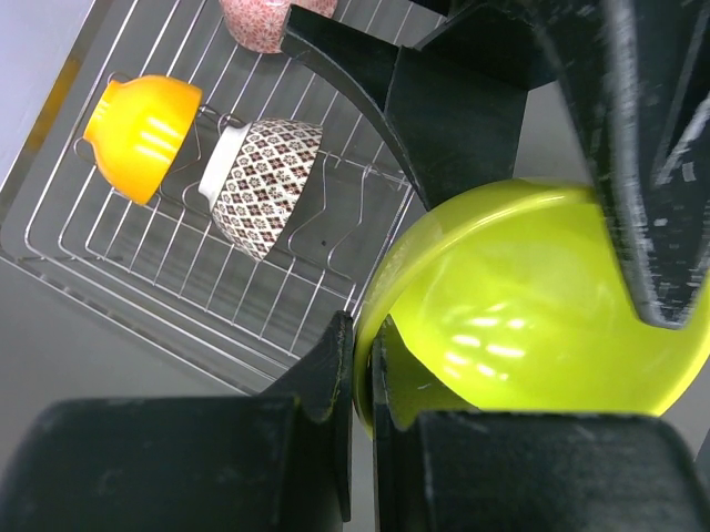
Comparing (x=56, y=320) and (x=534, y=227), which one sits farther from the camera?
(x=56, y=320)

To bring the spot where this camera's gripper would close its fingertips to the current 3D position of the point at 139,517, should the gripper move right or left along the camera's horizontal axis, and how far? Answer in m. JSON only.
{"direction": "left", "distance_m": 0.016}

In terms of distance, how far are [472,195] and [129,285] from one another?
1.353 feet

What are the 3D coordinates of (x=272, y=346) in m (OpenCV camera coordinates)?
(-0.081, 0.073, 0.397)

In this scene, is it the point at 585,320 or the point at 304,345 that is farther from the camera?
the point at 304,345

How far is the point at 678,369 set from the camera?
5.48 inches

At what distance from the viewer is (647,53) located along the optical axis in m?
0.08

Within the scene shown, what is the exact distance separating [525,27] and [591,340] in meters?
0.11

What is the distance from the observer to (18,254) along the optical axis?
47.3 centimetres

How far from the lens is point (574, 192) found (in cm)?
10.1

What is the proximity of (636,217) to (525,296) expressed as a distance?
0.08m

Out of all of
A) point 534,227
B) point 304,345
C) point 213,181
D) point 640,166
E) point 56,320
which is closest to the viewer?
point 640,166

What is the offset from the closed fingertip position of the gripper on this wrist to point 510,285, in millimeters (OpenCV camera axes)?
(57, -12, 19)

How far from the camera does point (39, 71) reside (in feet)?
1.53

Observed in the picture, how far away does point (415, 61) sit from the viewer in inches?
6.29

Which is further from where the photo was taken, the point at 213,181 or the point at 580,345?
the point at 213,181

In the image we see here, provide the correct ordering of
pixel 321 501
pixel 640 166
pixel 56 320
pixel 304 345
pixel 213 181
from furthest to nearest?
pixel 56 320, pixel 304 345, pixel 213 181, pixel 640 166, pixel 321 501

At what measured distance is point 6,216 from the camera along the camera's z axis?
481 millimetres

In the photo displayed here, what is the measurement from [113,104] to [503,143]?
296 millimetres

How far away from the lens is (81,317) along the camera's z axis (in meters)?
0.44

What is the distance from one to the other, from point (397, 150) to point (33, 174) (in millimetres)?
495

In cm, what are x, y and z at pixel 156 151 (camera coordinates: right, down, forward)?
(-15.3, -8.7, 32.4)

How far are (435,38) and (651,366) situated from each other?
13.6cm

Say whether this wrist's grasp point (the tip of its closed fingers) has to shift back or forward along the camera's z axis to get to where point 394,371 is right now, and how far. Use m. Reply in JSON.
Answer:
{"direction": "back", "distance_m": 0.058}

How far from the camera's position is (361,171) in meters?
0.40

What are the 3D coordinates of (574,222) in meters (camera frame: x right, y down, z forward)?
(0.072, -0.015, 0.146)

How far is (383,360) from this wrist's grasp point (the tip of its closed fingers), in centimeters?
5.2
